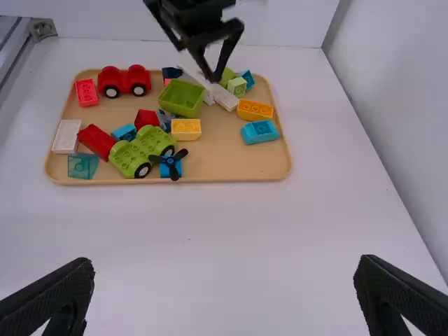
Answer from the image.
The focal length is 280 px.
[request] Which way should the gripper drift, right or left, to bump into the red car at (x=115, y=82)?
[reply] left
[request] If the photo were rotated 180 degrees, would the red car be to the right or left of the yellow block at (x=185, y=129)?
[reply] right
